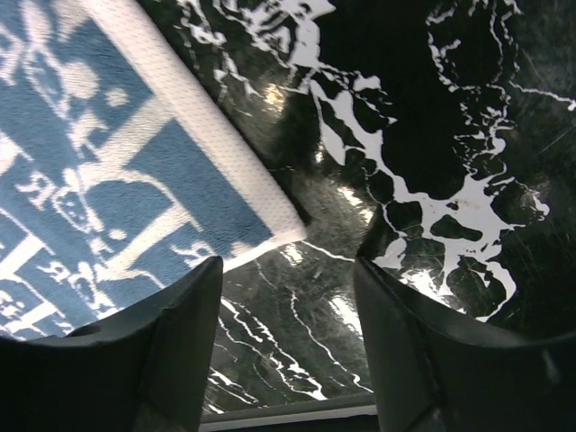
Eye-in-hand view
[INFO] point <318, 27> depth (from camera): 102 millimetres.
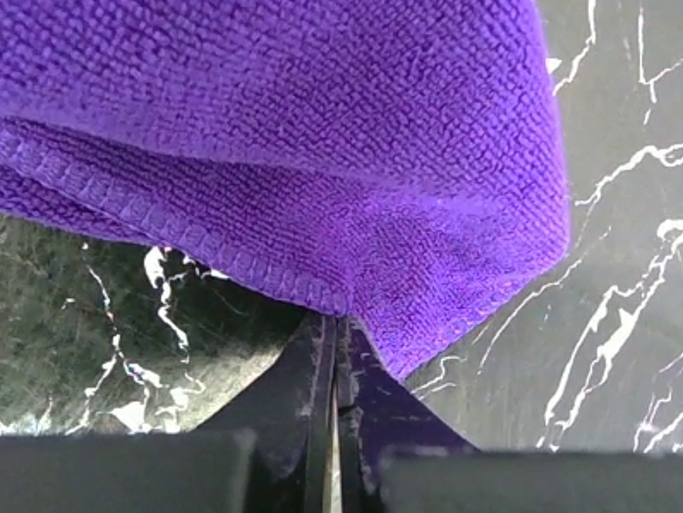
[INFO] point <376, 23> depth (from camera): 106 millimetres.
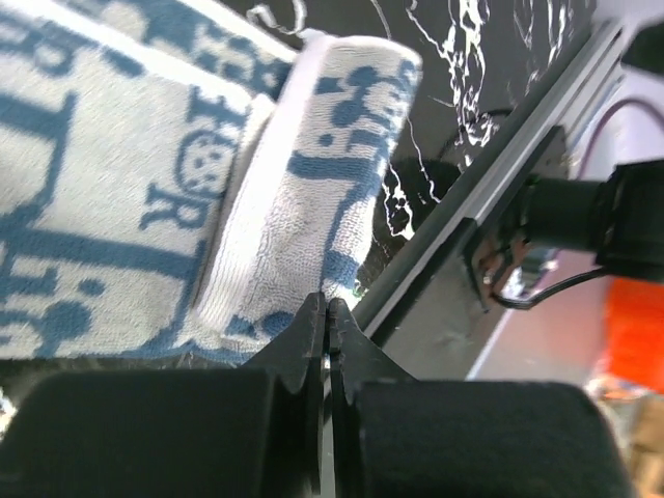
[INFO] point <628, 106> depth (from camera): 545 millimetres.
